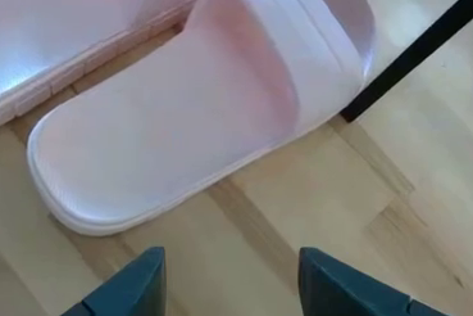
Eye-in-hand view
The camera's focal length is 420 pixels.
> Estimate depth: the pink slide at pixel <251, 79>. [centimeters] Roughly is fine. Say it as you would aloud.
twenty-five centimetres
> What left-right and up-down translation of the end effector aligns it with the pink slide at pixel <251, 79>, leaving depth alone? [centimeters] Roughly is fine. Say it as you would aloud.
two centimetres right, then three centimetres up
